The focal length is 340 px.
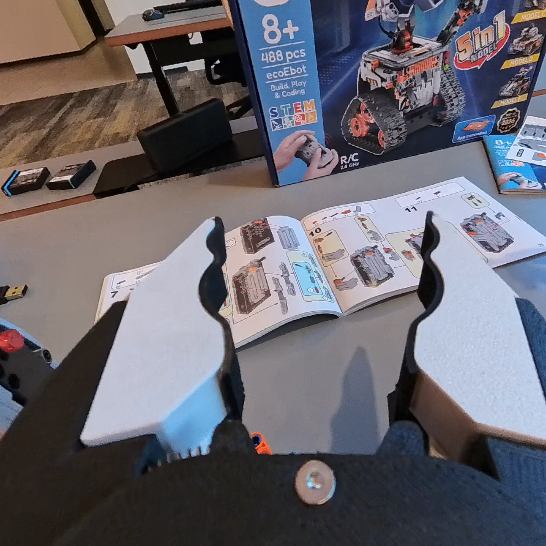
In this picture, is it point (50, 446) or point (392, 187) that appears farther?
point (392, 187)

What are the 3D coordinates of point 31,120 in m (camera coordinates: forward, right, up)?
(3.461, -2.186, 1.454)

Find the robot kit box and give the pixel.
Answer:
(403, 28)

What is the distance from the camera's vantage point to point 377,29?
28.3 cm

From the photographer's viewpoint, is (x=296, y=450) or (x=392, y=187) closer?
(x=296, y=450)

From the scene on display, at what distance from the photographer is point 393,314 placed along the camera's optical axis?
9.31 inches

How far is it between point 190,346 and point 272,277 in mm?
185

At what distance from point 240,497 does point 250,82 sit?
0.33m

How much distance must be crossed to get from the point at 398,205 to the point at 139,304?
0.28 metres

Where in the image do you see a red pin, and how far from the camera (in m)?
(11, 342), 0.136 m

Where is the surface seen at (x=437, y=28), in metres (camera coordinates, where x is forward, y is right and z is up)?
(0.284, 0.157, 0.235)

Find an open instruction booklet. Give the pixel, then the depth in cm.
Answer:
(359, 260), 26.8 cm

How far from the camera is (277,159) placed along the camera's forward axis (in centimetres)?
36.5

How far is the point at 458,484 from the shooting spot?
49 millimetres

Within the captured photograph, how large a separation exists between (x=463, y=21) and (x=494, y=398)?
0.37 metres

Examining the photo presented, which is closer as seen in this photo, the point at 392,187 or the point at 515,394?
the point at 515,394

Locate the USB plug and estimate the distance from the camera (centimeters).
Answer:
(8,291), 34.1 centimeters

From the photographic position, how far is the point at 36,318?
0.32 meters

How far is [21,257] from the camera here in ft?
1.28

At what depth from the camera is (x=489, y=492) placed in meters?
0.05

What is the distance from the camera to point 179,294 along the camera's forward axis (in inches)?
3.79
